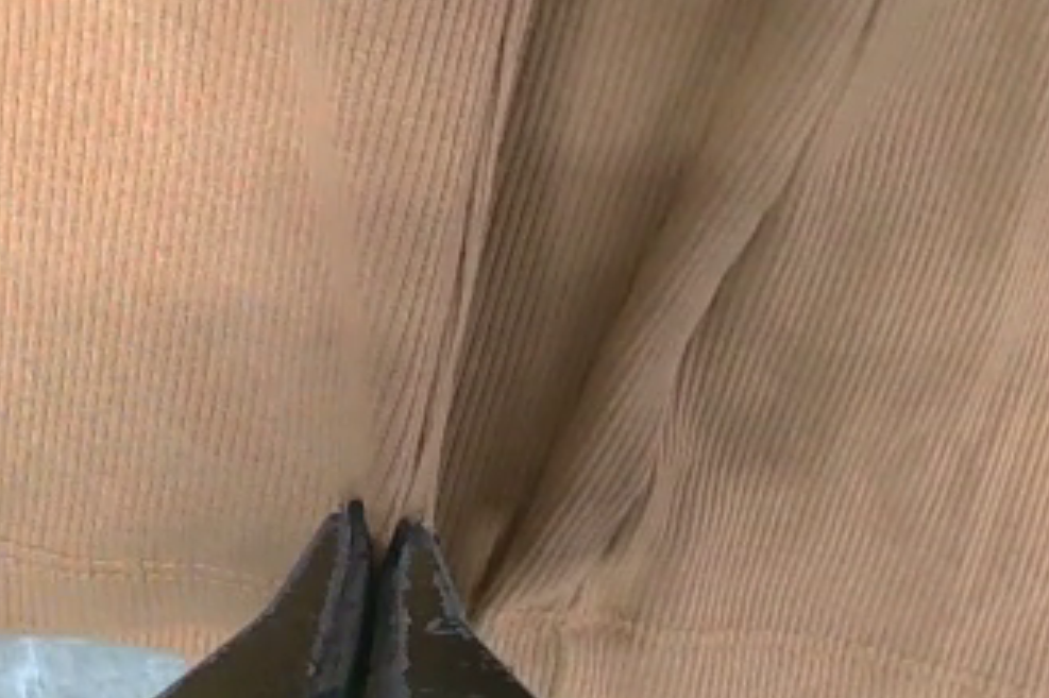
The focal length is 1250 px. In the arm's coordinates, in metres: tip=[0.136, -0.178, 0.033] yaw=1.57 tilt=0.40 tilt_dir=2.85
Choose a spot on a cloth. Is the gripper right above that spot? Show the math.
Cloth: pixel (776, 129)
Where the gripper would land: (373, 446)
Offset right in the image ≈ 0.050 m
Offset up in the image ≈ 0.043 m
Image right, in the arm's axes = (cos(yaw), sin(yaw)) = (cos(1.57), sin(1.57)) = (0.001, 1.000)
Image up, in the arm's axes = (-sin(yaw), cos(yaw)) = (-1.000, 0.001)
Move = offset right · image right + offset up · image up = 0.050 · (0.001, 1.000) + 0.043 · (-1.000, 0.001) = (-0.043, 0.050) m
Goal = tip + move = (0.136, -0.178) + (-0.043, 0.050) = (0.093, -0.128) m
Distance to move = √((-0.043)² + 0.050²) = 0.066 m
Lined up (within 0.02 m)? 0.066 ≥ 0.02, so no
